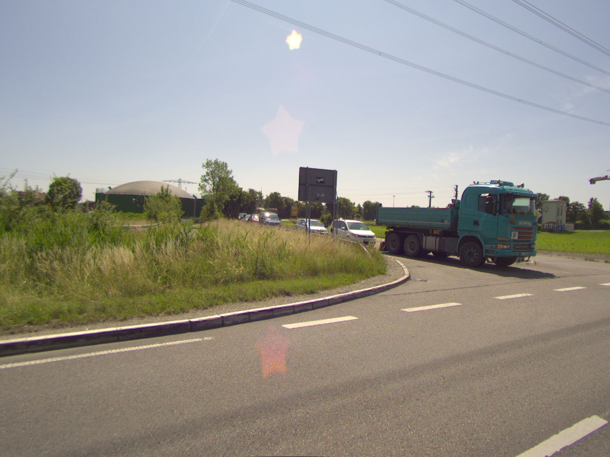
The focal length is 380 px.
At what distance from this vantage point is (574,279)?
12588mm

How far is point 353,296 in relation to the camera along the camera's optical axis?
835 centimetres

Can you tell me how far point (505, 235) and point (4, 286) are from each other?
15.6 m

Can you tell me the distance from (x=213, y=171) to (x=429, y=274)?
5861 centimetres

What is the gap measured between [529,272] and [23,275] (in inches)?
609

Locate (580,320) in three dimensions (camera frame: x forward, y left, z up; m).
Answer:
(6.73, -4.83, -1.56)

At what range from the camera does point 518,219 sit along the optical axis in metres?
15.2

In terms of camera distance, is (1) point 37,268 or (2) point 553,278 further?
(2) point 553,278

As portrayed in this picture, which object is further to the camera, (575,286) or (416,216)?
(416,216)

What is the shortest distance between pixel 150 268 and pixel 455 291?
729 cm

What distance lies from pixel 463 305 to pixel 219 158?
63.3m

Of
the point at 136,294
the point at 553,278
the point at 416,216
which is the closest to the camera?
the point at 136,294

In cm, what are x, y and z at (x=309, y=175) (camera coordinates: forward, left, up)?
(1863, -22, 253)

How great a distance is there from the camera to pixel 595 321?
6.64 m

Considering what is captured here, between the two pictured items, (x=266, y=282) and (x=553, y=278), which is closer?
(x=266, y=282)

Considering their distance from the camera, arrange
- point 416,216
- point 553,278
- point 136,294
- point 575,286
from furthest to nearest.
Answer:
point 416,216 > point 553,278 > point 575,286 > point 136,294

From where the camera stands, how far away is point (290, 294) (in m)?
7.81

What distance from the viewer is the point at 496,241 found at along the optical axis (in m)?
14.9

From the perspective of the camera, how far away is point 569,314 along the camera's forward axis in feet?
23.8

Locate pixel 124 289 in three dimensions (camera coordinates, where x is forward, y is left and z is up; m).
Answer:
(7.11, 3.47, -1.12)

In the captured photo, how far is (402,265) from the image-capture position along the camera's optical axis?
13548 millimetres

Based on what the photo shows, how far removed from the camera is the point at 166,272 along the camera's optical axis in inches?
293

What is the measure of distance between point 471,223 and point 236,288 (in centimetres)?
1198
